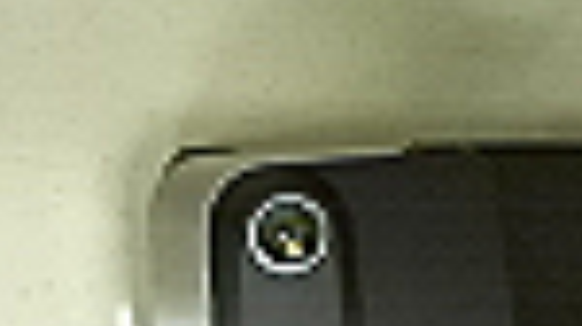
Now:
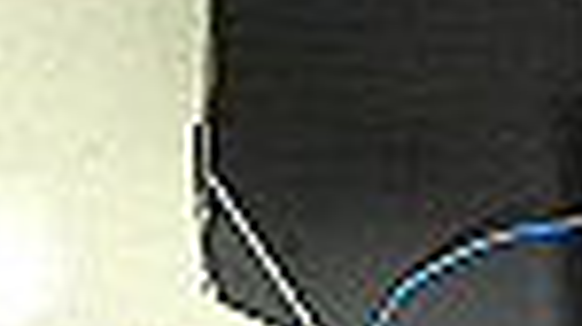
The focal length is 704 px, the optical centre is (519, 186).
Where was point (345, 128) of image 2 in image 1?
out of view
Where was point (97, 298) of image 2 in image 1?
out of view
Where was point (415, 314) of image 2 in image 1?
out of view
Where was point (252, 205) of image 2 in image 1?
out of view
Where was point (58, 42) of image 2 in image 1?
out of view
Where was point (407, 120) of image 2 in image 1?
out of view
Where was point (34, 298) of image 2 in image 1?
out of view
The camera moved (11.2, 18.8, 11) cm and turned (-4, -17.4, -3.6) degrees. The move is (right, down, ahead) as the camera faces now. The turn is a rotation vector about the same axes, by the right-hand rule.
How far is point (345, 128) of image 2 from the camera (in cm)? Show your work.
In image 1: out of view, so can't triangulate
Depth ≈ 39.0 cm
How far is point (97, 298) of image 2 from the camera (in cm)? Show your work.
In image 1: out of view, so can't triangulate
Depth ≈ 63.3 cm
